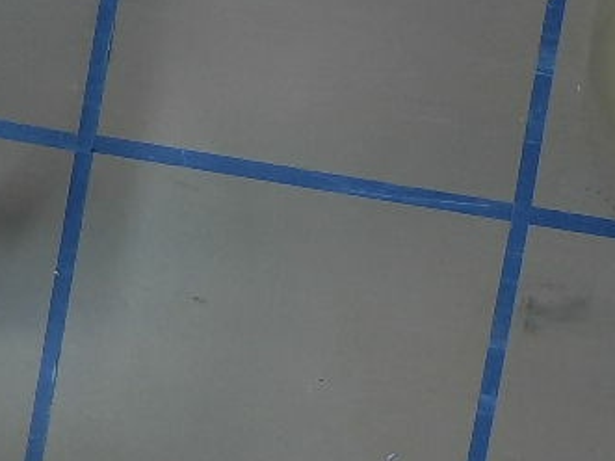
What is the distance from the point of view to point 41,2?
1.587 ft

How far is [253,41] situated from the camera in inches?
18.72

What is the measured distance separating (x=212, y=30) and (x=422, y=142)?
0.432 feet

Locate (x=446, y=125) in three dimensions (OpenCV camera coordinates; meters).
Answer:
(0.077, -0.058, 0.469)

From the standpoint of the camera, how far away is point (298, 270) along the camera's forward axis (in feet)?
1.573

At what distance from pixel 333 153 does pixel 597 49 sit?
0.155 metres

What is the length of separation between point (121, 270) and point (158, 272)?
2.1 centimetres

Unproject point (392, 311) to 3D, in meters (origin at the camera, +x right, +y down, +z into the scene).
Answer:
(0.047, 0.045, 0.476)

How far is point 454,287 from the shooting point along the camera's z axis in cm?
47.3

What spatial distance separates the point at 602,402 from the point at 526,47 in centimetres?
20.0

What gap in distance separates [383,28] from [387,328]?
165 millimetres

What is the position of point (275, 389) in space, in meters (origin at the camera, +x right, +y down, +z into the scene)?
(-0.018, 0.089, 0.484)

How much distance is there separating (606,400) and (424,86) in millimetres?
200

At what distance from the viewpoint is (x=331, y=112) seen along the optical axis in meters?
0.474

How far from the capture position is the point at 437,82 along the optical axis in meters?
0.468

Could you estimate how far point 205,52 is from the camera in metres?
0.478

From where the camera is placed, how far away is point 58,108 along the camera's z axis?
48.6cm

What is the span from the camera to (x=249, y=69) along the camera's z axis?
476 millimetres
